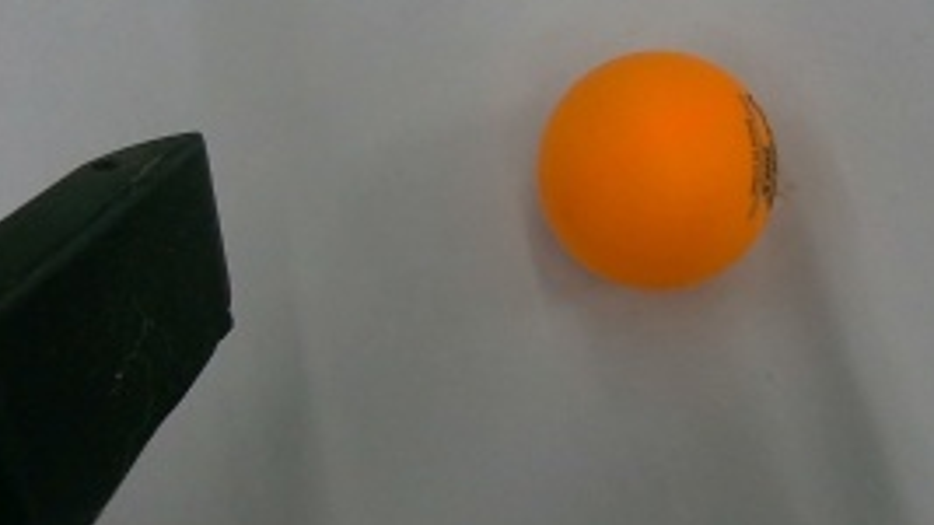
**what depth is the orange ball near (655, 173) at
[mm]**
116 millimetres.

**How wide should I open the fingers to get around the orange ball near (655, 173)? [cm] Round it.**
roughly 4 centimetres

